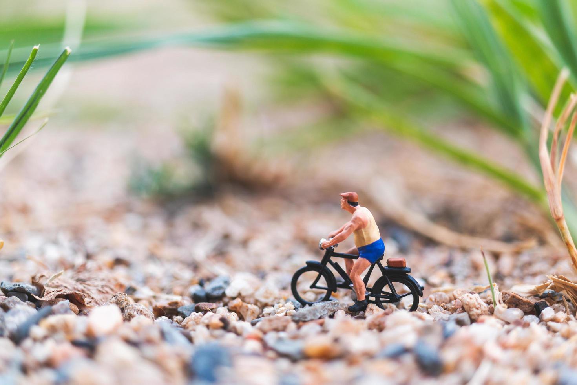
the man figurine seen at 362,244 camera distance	10.2 cm.
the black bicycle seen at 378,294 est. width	0.7 cm.
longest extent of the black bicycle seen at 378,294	2.2 cm.
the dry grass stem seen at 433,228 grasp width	0.4 cm.
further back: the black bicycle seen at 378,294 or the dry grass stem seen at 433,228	The dry grass stem.
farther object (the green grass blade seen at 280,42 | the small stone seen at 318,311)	The green grass blade.
